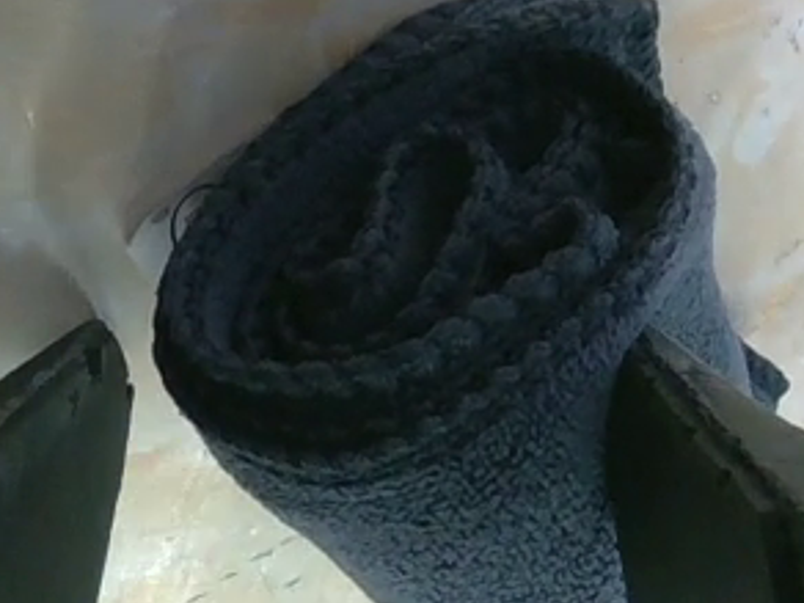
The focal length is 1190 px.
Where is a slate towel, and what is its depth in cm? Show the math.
Location: (444, 238)
Edges: (361, 588), (715, 191)
Apparent span = sqrt((715 - 361)^2 + (588 - 191)^2) = 532 px
Physical span ≈ 6.3 cm
Depth = focal length * physical span / apparent span = 1190 * 6.3 / 532 = 14.1 cm
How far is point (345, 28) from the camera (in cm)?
14.7
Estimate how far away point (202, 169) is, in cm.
14.5
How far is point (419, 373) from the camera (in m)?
0.12
